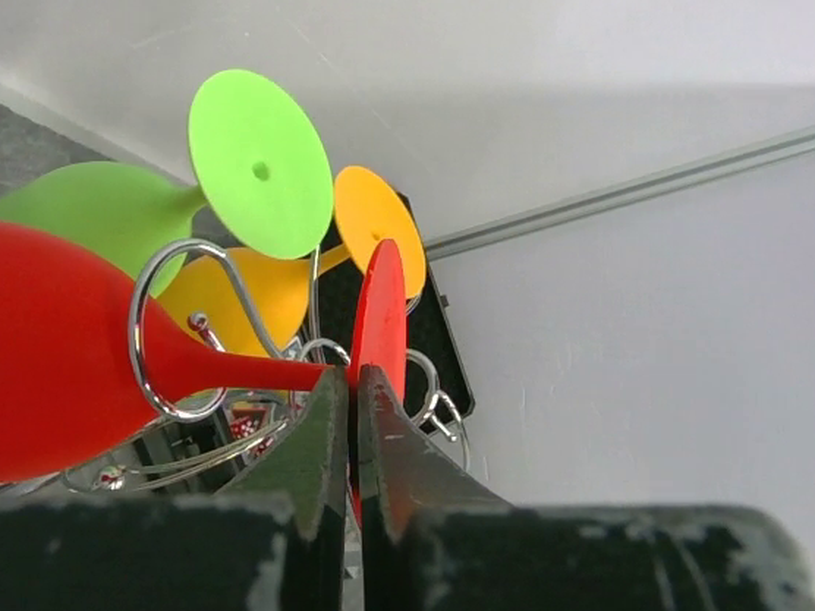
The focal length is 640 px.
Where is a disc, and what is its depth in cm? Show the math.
Pixel: (254, 142)
Edge pixels: (215, 74), (305, 253)
Size in pixels = √((305 − 215)² + (253 − 74)²) = 200 px
Real size ≈ 7.3 cm
Depth = focal length × real size ÷ size in pixels = 640 × 7.3 ÷ 200 = 23.4 cm
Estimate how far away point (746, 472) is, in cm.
82.6
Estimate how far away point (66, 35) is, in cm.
52.1
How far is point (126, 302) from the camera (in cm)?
14.9
